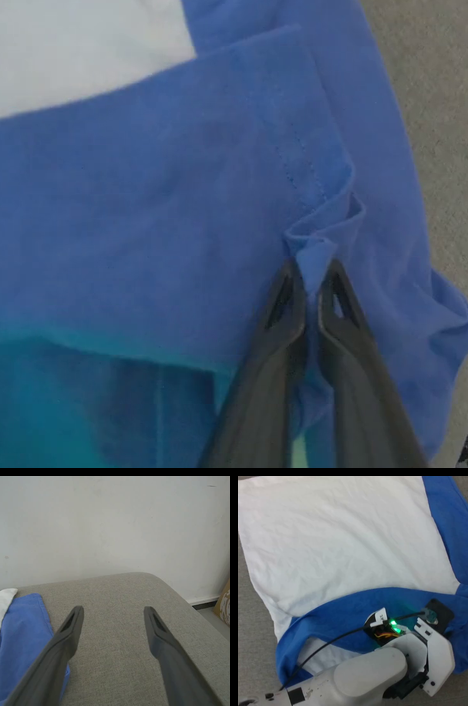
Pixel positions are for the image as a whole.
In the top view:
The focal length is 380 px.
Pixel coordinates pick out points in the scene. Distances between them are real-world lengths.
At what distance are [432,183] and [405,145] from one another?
31 millimetres

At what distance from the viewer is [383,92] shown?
136mm

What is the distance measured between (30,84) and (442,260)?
0.495 feet

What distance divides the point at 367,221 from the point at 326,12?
0.081 meters

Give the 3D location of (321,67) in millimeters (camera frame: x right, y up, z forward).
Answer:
(30, 60, 131)

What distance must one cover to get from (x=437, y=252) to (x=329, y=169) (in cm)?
6.6

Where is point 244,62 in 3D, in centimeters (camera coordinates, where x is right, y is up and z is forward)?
(0.3, 5.5, 12.2)

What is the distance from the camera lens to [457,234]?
15.3 cm

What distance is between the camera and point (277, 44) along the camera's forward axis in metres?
0.125

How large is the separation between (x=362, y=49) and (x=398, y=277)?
87 mm

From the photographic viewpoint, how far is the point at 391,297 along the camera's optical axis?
12.0 cm

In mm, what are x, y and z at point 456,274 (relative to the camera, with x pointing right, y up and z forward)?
(93, -18, 148)

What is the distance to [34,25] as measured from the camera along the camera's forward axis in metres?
0.112

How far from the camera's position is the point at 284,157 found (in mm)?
119

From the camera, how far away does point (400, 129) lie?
0.134m

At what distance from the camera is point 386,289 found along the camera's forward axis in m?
0.119

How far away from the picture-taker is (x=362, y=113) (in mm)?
131

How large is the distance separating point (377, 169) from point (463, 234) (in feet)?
0.208
